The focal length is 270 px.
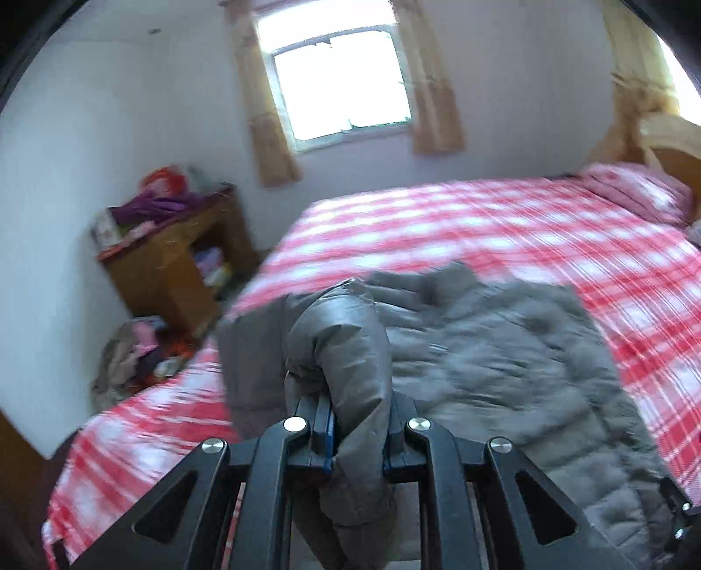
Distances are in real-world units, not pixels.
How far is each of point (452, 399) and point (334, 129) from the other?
87.60 inches

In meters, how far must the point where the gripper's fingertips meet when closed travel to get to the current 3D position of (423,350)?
0.255

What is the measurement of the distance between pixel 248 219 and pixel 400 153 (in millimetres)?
1424

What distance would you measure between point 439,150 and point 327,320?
6.861 feet

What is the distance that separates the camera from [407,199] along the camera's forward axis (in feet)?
3.672

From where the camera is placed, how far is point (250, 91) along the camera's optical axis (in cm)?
153.4

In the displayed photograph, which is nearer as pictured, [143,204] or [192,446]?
[192,446]

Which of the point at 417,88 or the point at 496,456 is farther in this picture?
the point at 417,88

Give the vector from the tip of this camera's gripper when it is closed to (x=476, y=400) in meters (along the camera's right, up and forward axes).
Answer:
(0.143, -0.078, 0.147)

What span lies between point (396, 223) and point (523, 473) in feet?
2.866

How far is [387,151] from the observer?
188.4 cm

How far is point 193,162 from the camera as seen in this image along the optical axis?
6.276 ft

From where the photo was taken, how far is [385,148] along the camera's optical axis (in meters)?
1.871

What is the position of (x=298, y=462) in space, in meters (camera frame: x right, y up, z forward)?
(-0.015, -0.045, 0.066)

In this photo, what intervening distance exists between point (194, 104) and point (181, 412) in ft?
8.427

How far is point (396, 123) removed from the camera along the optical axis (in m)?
1.792

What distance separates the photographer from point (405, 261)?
2.064ft

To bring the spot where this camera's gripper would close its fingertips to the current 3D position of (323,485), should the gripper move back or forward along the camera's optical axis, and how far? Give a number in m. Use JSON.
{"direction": "back", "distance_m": 0.059}

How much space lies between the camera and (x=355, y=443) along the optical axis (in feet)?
0.236

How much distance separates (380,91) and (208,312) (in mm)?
2122

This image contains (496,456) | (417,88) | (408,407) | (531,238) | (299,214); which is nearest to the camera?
(496,456)

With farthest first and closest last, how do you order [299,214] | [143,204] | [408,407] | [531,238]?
[299,214] > [143,204] > [531,238] > [408,407]

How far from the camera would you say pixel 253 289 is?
680 millimetres

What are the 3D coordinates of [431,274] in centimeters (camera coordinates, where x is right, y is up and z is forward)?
(14.0, 5.1, 46.9)

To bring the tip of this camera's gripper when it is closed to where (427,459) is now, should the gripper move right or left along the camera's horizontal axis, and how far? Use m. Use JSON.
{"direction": "right", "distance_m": 0.020}

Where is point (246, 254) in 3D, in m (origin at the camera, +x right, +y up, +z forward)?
(-0.945, 0.430, 2.242)

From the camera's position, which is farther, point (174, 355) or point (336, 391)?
point (174, 355)
